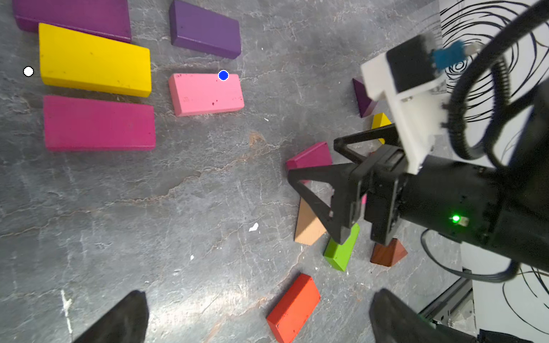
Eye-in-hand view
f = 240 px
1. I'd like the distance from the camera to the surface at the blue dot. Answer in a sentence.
In this image, the depth of the surface at the blue dot is roughly 20.4 cm.
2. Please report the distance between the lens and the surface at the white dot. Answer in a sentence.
In camera coordinates, the surface at the white dot has a depth of 13.2 cm.
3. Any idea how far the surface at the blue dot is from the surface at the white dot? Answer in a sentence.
Between the surface at the blue dot and the surface at the white dot, the distance is 12.8 cm.
